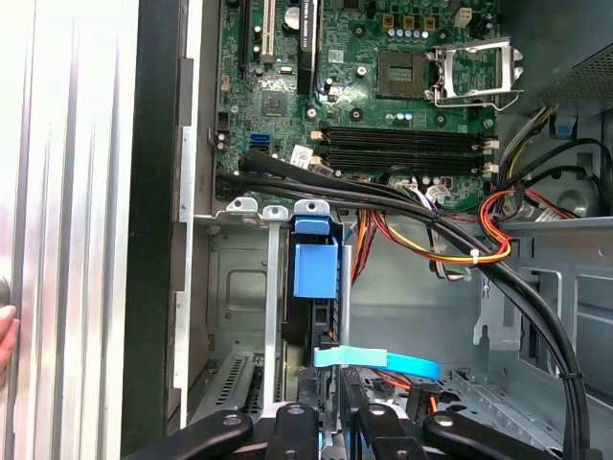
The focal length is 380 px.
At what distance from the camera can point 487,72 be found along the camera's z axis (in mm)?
332

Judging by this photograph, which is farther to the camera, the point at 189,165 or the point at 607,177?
the point at 607,177

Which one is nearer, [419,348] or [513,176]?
[513,176]

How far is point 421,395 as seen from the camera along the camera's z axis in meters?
0.200

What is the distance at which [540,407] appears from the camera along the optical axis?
0.877 ft

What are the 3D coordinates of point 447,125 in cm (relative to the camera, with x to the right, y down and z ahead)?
(12.5, -9.7, 33.4)

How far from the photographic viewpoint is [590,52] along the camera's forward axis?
0.240m

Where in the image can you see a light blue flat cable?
[375, 360]

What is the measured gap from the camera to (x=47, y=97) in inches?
13.28

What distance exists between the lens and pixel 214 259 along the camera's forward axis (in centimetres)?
33.7

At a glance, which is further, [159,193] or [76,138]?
[76,138]

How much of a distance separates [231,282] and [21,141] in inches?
8.93

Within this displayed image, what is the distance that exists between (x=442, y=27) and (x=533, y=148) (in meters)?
0.136

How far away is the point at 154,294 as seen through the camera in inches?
6.56

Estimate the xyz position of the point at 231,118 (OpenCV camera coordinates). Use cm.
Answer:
(-6.5, -9.9, 32.4)

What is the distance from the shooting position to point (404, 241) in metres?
0.262

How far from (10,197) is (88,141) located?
85mm

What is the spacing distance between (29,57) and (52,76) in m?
0.026
